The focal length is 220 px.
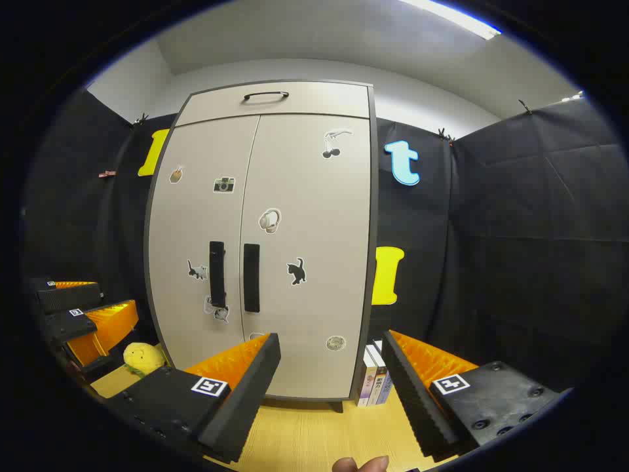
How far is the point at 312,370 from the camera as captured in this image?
1.369 ft

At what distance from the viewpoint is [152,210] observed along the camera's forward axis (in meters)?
0.398

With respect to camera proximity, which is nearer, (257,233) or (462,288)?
(257,233)

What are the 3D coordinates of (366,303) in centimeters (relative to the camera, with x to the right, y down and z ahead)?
(10.5, 15.7, 40.0)

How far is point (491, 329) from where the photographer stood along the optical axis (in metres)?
0.517

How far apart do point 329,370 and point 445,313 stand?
726mm

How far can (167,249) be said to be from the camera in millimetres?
413

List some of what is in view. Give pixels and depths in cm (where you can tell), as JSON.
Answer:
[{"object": "beige double-door shoe cabinet", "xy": [302, 216], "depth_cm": 40.3}, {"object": "yellow plush toy", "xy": [143, 357]}]

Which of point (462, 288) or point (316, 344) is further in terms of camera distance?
point (462, 288)

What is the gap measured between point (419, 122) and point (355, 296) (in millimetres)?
1265

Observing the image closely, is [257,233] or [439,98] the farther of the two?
[439,98]

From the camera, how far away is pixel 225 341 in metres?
0.453

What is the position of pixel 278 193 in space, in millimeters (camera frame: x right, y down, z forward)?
(-72, -95, 408)

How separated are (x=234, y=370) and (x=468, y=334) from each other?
0.971 m

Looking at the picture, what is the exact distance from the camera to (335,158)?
0.400 m

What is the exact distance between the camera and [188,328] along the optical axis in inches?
16.75

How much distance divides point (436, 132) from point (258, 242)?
1.293 meters

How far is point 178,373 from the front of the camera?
0.065m
